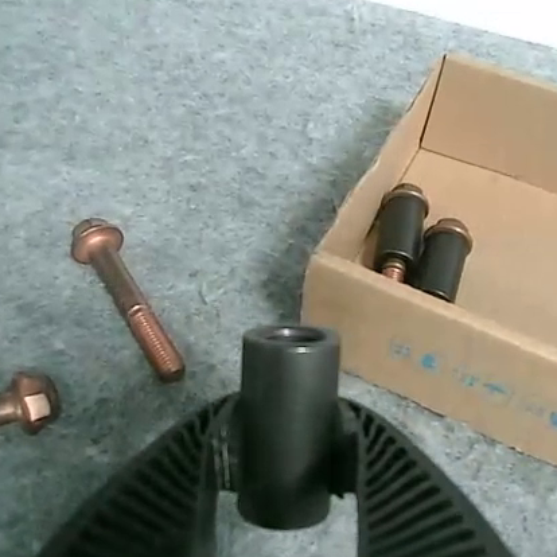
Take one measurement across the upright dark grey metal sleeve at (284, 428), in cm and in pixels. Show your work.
Real size ≈ 2.0 cm
Opposite edges: (237, 428), (339, 428)
Apparent size = 339 - 237 = 102 px
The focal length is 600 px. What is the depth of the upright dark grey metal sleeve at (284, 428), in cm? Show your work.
Distance = focal length · real size / apparent size = 600 · 2.0 / 102 = 11.8 cm
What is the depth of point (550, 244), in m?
0.277
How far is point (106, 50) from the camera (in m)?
0.340
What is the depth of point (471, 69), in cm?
27.5
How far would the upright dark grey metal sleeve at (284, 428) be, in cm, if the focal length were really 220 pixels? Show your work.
Distance = focal length · real size / apparent size = 220 · 2.0 / 102 = 4.3 cm
